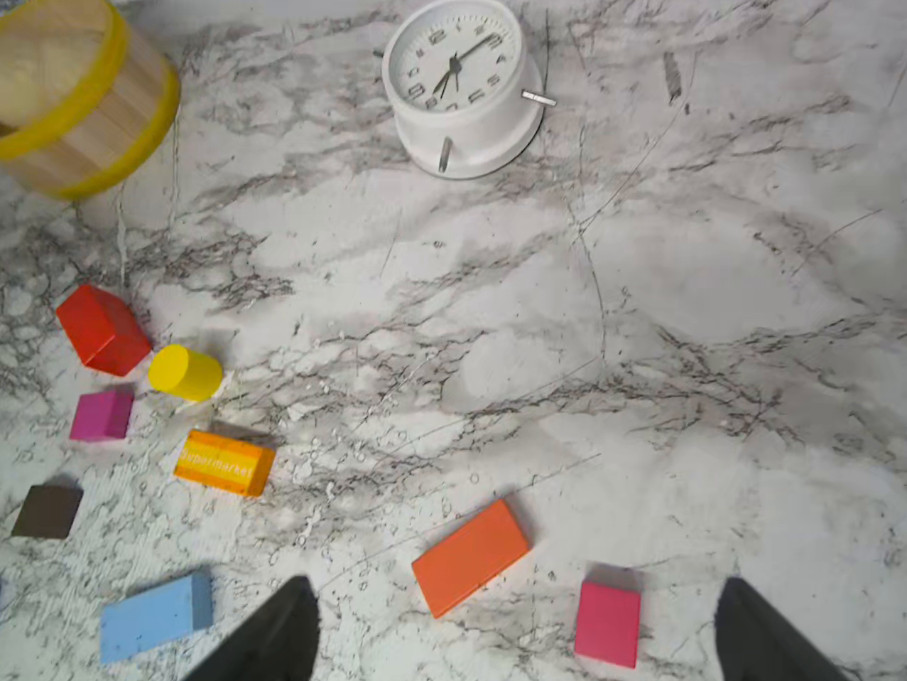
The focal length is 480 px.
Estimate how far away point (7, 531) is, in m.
0.329
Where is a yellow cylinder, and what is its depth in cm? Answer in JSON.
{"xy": [185, 373], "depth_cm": 30.8}
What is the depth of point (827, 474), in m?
0.249
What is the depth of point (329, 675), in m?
0.262
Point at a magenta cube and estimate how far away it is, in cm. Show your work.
Location: (104, 409)
Edges: (76, 413), (129, 418)
Span in the image = sqrt((129 - 76)**2 + (418 - 413)**2) = 53 px
Actual span ~ 3.5 cm
Depth = focal length * actual span / span in the image = 480 * 3.5 / 53 = 31.7 cm
